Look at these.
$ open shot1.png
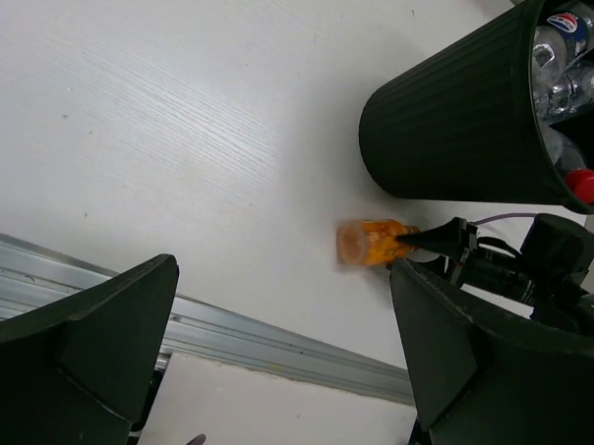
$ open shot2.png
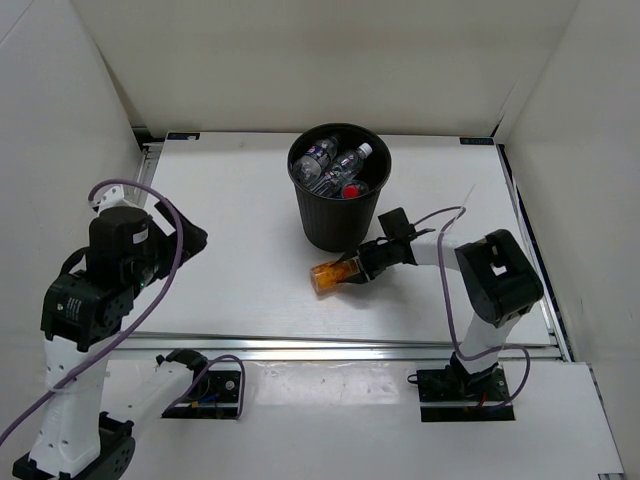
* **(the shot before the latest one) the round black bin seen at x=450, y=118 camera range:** 40.1cm
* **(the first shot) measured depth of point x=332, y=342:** 54.6cm
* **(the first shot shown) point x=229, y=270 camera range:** 47.8cm
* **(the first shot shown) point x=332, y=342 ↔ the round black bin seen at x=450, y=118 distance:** 33.3cm
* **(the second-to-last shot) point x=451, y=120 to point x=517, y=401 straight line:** 38.3cm
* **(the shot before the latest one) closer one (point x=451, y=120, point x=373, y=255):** Point x=451, y=120
